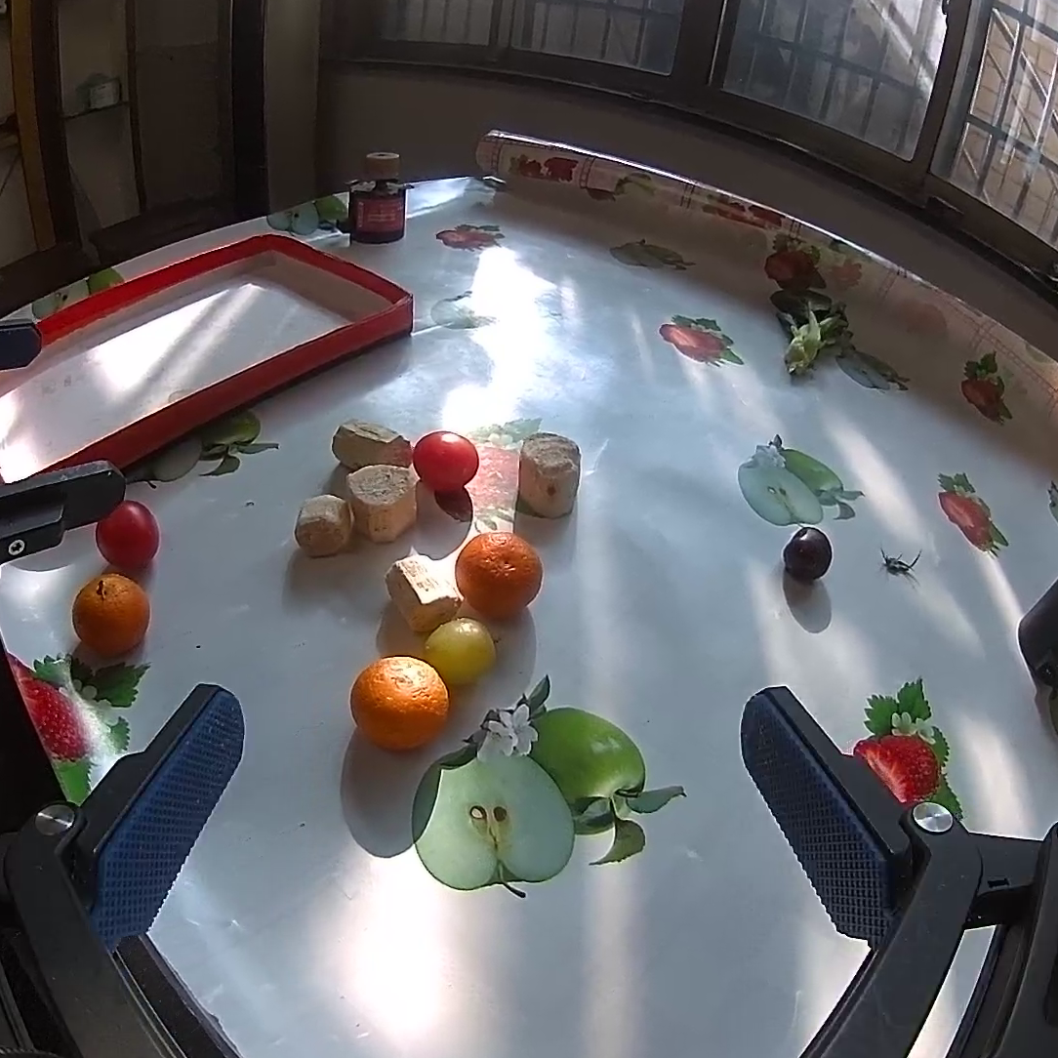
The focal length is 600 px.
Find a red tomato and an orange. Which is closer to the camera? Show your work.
Red tomato: at (443, 459), depth ~ 29.7 cm
Orange: at (400, 701), depth ~ 19.8 cm
Comparison: 19.8 < 29.7
Closer to the camera: orange
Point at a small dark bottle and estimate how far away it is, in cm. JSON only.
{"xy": [378, 199], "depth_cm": 52.6}
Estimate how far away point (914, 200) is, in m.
0.911
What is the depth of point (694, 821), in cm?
20.1
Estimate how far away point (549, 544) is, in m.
0.294
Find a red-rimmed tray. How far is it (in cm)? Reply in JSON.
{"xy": [199, 336], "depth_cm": 40.1}
